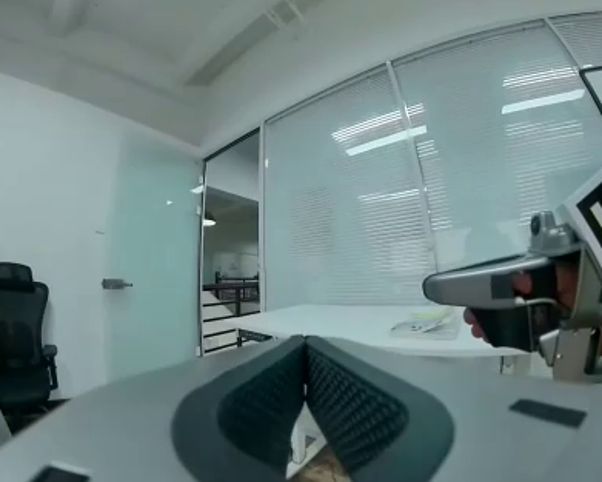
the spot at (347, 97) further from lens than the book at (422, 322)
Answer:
yes
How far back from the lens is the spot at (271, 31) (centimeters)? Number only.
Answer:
183.8
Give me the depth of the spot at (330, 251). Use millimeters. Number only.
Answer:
1354
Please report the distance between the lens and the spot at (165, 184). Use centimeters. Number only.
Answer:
189.5
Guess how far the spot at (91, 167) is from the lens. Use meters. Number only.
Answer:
1.365
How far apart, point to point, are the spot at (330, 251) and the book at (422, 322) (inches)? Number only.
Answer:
29.9
